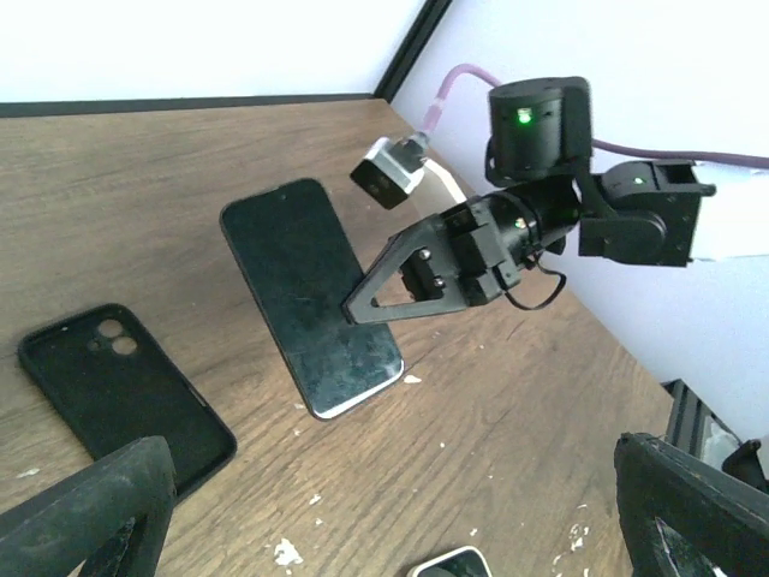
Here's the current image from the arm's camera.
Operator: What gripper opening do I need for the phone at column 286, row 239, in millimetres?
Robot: 68 millimetres
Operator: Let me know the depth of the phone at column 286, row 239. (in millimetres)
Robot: 291 millimetres
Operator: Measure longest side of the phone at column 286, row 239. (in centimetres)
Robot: 14.5 centimetres
